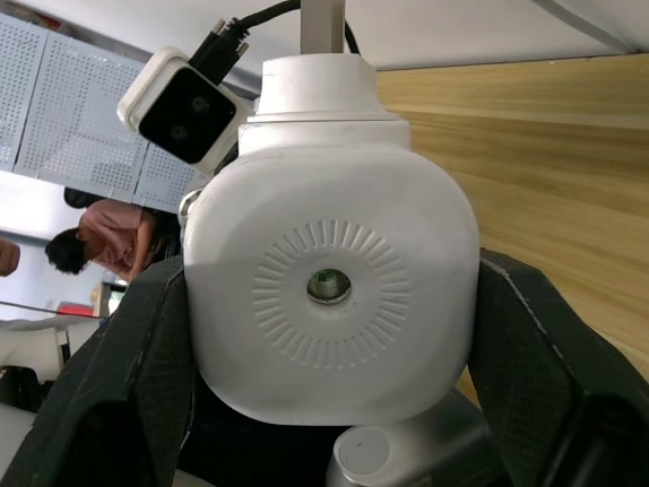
Measured across, the heater comes to 5 centimetres.
The distance between the lens and the heater is 9 centimetres.
